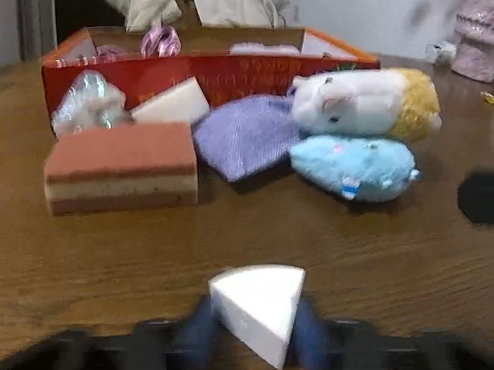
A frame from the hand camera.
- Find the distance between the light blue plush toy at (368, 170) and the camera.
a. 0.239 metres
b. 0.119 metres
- a. 0.239 metres
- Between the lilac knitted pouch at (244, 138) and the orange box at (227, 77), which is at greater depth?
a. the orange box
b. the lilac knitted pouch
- a. the orange box
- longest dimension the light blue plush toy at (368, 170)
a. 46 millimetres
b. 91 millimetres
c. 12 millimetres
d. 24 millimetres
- b. 91 millimetres
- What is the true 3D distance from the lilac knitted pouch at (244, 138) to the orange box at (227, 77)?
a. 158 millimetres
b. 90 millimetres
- b. 90 millimetres
